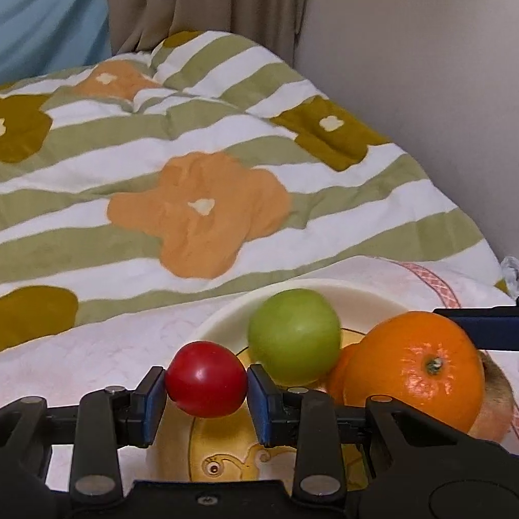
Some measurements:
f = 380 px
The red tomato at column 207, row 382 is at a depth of 0.139 m.
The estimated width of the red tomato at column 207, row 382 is 0.032 m.
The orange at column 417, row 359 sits 0.120 m from the camera.
